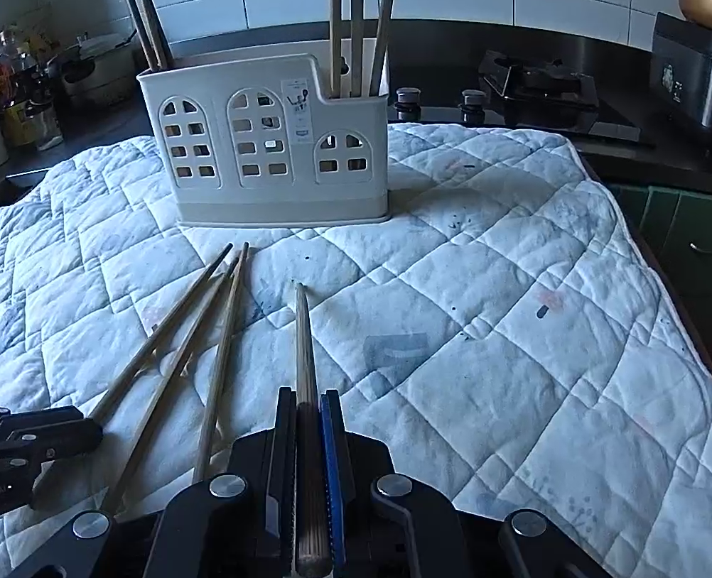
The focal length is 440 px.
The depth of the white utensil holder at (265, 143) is 31.6 centimetres.
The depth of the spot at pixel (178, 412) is 21.7 centimetres.
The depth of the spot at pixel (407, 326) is 26.6 centimetres.
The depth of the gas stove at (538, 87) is 70.5 centimetres.
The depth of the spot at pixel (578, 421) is 20.5 centimetres.
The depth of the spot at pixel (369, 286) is 29.6 centimetres.
